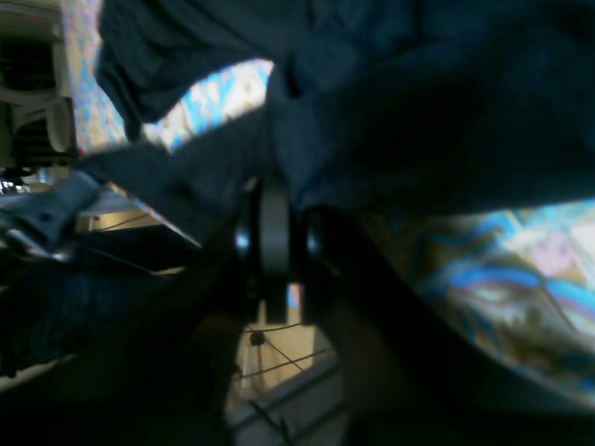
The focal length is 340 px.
[request] Taking depth into account, what's the distance between the surface at (574, 385) and the surface at (520, 249)? (Unit: centimeters) Number only.
[reply] 4.8
[request] 15 cm: is the surface at (574, 319) farther than that from the camera? (Y/N)
[reply] N
[request] What distance is the surface at (486, 275) from the camera at? (Unit: centimeters) Number only.
[reply] 13.3
[request] Give the 3D distance separating the surface at (490, 240) and the surface at (535, 343). (Unit: centimeters) Number only.
[reply] 3.9
[request] Checking: how far is the surface at (490, 240) from my camera right now? (Unit: centimeters) Number only.
[reply] 13.0
